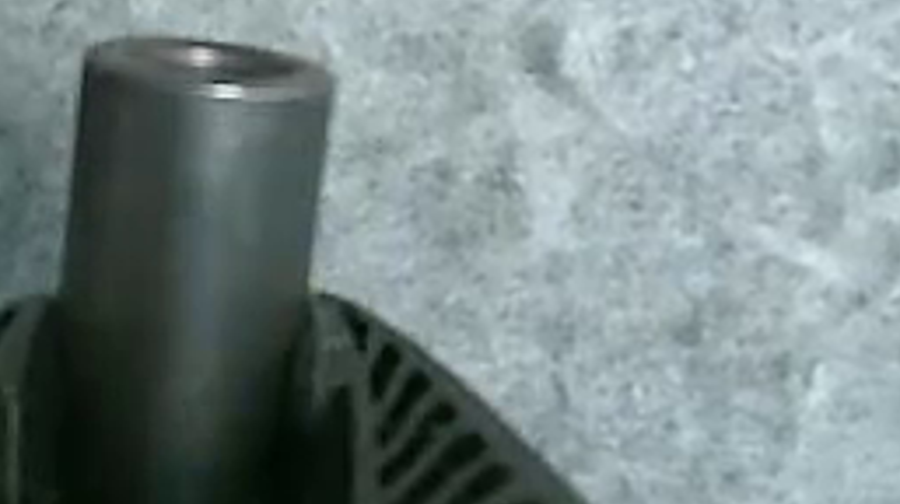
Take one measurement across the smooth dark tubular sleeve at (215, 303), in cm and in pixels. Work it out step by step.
True size ~ 1.9 cm
Edges: (60, 286), (304, 313)
Apparent size = sqrt((304 - 60)**2 + (313 - 286)**2) = 245 px
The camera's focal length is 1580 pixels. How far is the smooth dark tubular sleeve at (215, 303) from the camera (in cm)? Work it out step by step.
Depth = focal length * true size / apparent size = 1580 * 1.9 / 245 = 12.3 cm
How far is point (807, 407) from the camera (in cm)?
18.2
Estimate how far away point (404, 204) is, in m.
0.200
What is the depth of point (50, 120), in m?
0.212
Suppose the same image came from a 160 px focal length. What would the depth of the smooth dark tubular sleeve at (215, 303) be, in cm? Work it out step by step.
Depth = focal length * true size / apparent size = 160 * 1.9 / 245 = 1.2 cm
